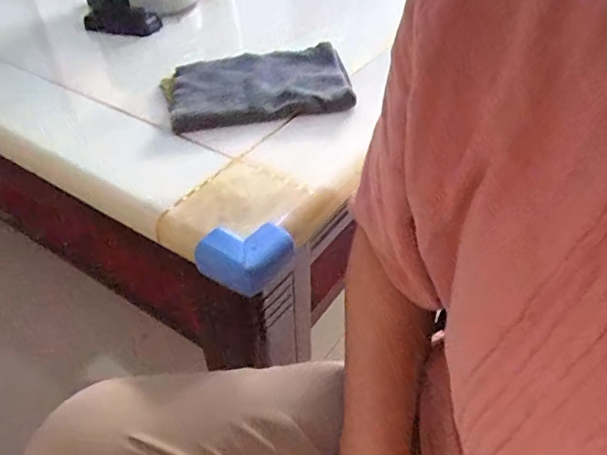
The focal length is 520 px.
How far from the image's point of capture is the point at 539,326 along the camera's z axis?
0.723 ft

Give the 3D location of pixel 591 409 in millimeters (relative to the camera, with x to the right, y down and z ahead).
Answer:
(114, 72, 206)

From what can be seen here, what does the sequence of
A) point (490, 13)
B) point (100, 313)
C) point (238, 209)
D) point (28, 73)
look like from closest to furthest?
point (490, 13) < point (238, 209) < point (28, 73) < point (100, 313)

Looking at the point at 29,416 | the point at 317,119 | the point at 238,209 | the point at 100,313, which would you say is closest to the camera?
the point at 238,209

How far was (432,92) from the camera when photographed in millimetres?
227

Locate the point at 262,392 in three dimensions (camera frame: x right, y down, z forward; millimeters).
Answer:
(-31, 125, 396)

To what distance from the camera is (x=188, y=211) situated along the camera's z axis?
0.47 m

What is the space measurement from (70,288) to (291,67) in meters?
0.76

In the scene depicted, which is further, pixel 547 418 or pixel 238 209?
pixel 238 209

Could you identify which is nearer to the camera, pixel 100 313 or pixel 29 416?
pixel 100 313

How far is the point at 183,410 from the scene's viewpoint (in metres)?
0.36

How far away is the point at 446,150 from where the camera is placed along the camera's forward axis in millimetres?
233

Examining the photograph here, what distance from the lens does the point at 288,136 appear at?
0.56 meters

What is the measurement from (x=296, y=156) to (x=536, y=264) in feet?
1.12

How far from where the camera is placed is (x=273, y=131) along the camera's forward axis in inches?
22.29

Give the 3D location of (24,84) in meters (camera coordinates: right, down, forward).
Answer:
(-0.373, -0.192, 0.699)

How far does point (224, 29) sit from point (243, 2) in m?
0.09

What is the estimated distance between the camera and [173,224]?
18.32 inches

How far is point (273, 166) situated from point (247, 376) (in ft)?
0.69

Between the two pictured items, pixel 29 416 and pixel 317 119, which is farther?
pixel 29 416

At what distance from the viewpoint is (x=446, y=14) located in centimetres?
21.7

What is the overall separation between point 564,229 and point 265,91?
455mm

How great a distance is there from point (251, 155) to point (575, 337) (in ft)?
1.25
